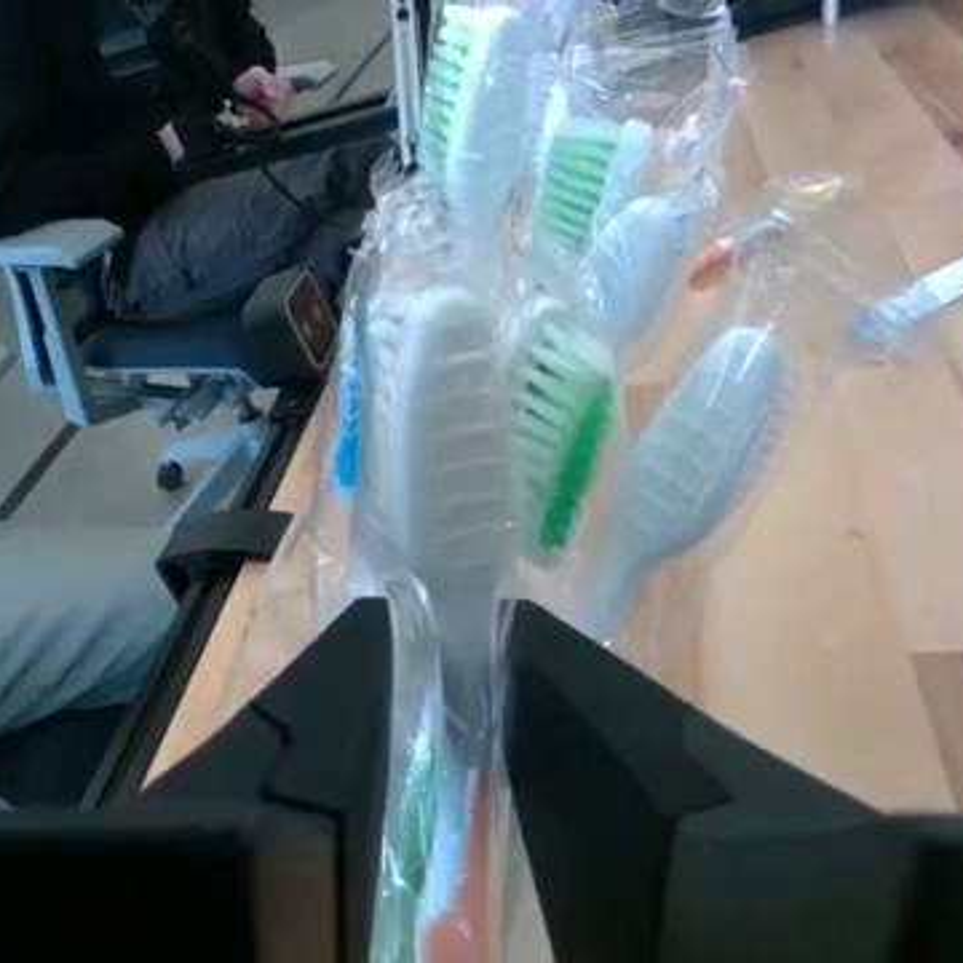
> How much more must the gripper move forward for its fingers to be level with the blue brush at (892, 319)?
25.8 centimeters more.
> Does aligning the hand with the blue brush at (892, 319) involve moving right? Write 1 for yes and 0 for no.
1
